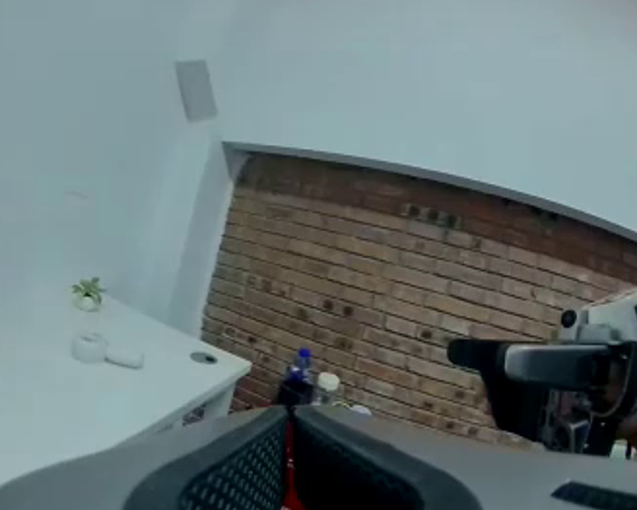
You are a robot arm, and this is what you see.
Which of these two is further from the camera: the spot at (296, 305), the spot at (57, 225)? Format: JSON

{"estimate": "spot at (296, 305)"}

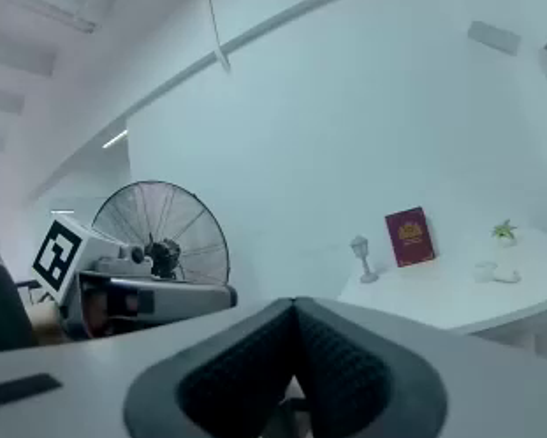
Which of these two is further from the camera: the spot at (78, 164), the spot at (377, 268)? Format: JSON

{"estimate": "spot at (78, 164)"}

